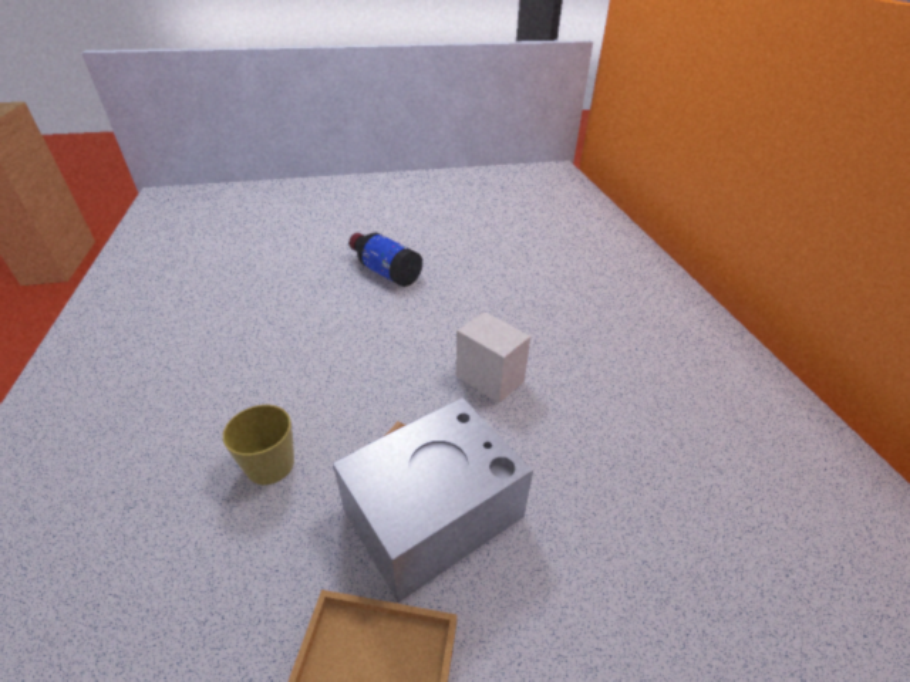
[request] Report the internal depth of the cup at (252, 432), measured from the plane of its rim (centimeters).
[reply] 5.0 cm
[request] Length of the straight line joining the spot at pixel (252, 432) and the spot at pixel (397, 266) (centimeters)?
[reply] 31.7 cm
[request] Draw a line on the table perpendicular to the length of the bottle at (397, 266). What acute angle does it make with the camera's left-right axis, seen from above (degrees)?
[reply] 49°
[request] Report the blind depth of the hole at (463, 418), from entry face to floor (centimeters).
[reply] 0.9 cm
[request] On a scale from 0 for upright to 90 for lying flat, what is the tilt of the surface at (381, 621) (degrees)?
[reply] 89°
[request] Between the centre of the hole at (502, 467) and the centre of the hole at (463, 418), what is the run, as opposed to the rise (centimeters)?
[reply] 6.3 cm
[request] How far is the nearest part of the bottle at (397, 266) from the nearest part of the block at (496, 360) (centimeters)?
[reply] 18.4 cm
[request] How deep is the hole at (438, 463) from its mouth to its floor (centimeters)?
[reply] 0.4 cm
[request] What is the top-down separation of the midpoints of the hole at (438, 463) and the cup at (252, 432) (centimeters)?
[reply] 17.7 cm
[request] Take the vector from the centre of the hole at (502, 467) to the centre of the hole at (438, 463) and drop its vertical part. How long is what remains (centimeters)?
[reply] 5.4 cm
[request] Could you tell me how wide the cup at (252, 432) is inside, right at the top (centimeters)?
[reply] 5.7 cm
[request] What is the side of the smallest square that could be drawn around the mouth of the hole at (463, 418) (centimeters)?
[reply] 1.3 cm
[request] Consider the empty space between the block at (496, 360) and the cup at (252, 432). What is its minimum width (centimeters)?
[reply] 19.8 cm
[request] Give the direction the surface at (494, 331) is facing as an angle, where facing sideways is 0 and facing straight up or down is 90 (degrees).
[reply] 90°
